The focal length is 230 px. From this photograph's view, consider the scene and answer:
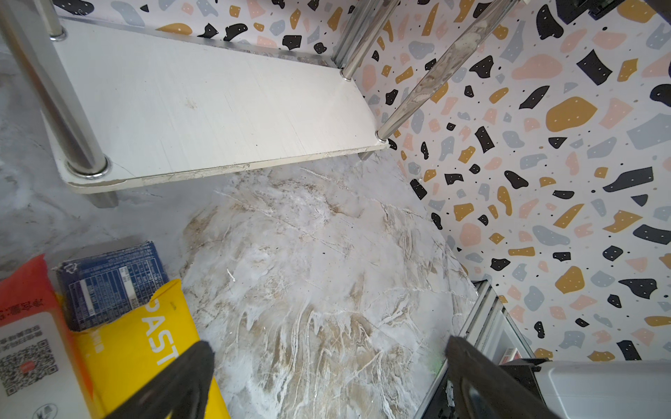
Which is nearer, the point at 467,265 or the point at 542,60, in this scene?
the point at 542,60

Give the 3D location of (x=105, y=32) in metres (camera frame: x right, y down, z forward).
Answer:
(-0.266, -0.208, 0.279)

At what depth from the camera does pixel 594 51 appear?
402 millimetres

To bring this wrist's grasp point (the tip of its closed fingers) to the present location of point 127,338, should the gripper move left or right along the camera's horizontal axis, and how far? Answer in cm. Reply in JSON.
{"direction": "left", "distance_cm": 16.9}

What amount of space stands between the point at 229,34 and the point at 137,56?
27.7 cm

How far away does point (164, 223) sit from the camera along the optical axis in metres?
0.289

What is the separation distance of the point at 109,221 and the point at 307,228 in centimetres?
24.5

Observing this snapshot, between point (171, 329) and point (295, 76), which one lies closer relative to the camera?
point (171, 329)

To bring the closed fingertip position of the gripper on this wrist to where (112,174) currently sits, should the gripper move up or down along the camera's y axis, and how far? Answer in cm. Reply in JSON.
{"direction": "up", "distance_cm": 9.3}

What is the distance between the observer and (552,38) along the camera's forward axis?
0.430 meters

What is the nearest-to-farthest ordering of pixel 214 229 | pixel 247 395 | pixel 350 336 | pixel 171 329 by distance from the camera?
pixel 171 329, pixel 247 395, pixel 214 229, pixel 350 336

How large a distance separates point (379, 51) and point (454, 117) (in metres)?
0.268

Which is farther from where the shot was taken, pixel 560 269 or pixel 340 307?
pixel 560 269

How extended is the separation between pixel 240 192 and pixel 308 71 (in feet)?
0.892

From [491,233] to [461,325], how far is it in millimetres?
233

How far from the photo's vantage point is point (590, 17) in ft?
1.296

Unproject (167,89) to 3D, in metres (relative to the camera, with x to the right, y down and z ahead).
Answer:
(-0.202, -0.152, 0.292)

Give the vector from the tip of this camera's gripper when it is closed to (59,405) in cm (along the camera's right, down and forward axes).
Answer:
(-18.0, 6.4, 6.2)

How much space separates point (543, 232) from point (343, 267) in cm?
46.1

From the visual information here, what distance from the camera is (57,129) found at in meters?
0.172

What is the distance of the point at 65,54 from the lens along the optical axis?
0.809ft

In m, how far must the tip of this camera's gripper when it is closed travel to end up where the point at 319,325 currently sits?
0.262

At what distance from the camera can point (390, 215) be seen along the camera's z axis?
0.522 meters

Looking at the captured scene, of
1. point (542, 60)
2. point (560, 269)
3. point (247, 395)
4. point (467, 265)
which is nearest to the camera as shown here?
point (247, 395)

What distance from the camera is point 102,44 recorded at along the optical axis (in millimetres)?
271

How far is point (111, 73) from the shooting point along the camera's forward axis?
264 mm

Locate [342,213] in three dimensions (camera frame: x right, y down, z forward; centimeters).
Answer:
(2.2, -1.1, 44.9)
